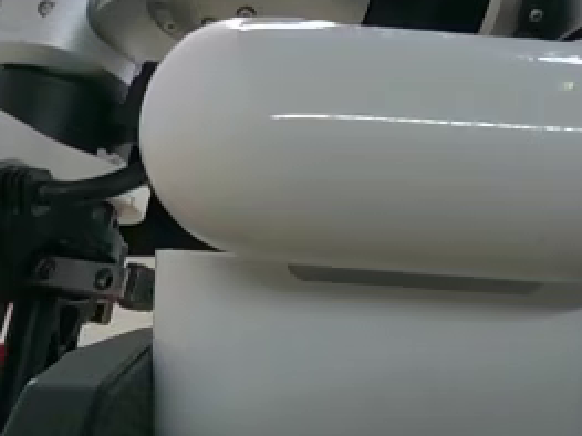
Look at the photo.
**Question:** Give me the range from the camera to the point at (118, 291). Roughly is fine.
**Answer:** 27 cm

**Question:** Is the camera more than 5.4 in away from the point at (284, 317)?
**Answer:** No

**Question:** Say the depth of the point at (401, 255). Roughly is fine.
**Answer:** 8 cm

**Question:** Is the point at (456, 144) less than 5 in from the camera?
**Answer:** Yes

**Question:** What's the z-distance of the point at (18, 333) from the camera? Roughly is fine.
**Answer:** 25 cm

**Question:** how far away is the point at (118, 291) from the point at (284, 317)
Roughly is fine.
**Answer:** 19 cm

